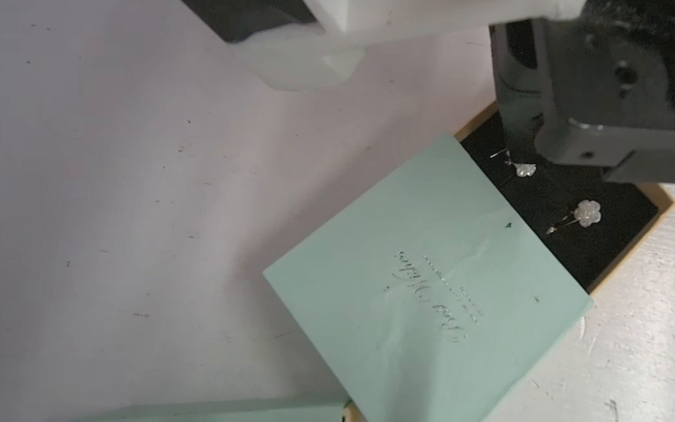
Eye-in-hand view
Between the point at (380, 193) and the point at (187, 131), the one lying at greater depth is the point at (187, 131).
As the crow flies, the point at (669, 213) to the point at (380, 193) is 150mm.
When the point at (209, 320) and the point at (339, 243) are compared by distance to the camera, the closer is the point at (339, 243).
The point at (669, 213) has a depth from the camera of 189mm.
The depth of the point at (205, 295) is 210mm.
